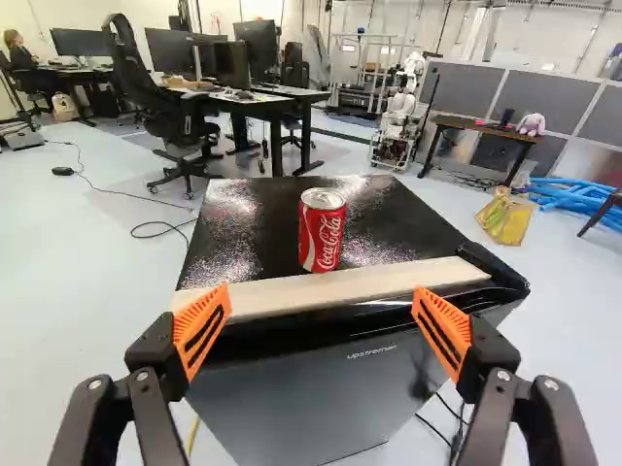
**Question:** closest to cam between the red can at [322, 232] and the point at [538, 80]?
**Answer:** the red can at [322, 232]

**Question:** Could you work out the distance between the red can at [322, 232] and the point at [450, 429]?
**Answer:** 104 centimetres

**Question:** Checking: how far is the point at [538, 80] from the point at [155, 229]?
**Answer:** 388 centimetres

**Question:** Is the point at [72, 66] nearer to the camera than the point at [137, 25], or the other way round?
**Answer:** the point at [72, 66]

**Question:** Are the camera and the point at [450, 429] separated by more than 40 centimetres?
**Answer:** yes

**Question:** Would you say the point at [82, 285] sits under 300 centimetres away from the camera?
**Answer:** yes

**Question:** how far is the point at [82, 285] from the point at [555, 156] in real life
**Answer:** 440 centimetres

**Question:** Which has the lower depth value, the point at [155, 229] or the point at [555, 156]?
**Answer:** the point at [155, 229]

